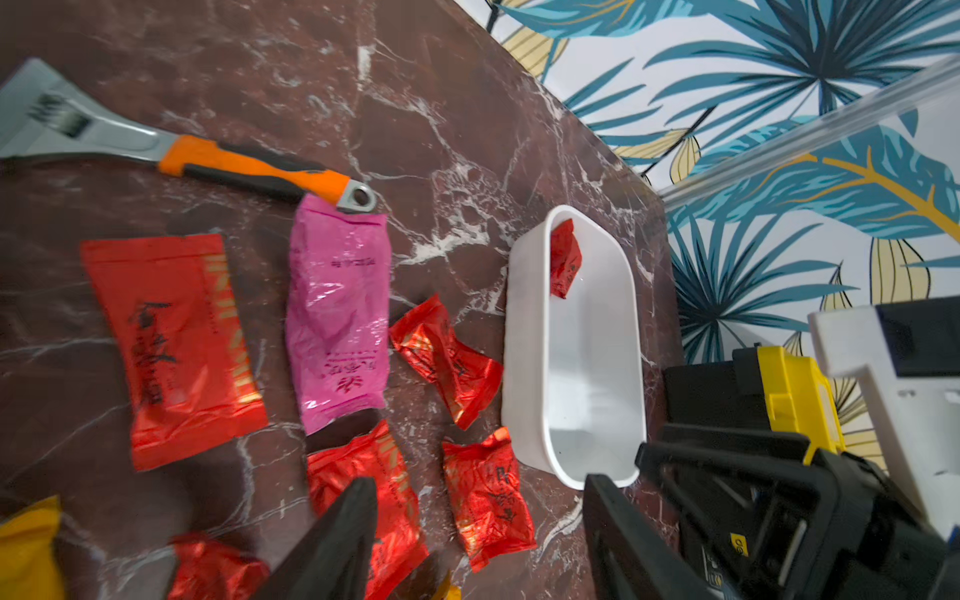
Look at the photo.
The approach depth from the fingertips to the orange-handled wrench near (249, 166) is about 6.2 inches.
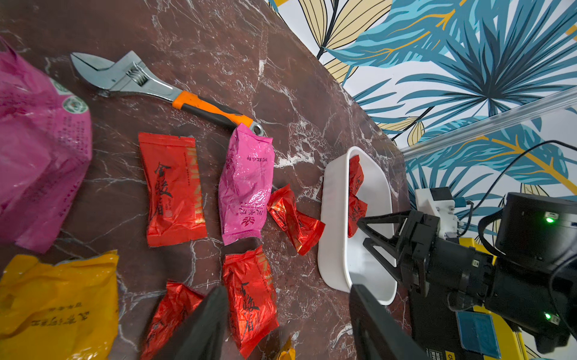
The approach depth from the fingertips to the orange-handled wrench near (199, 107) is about 7.6 inches.
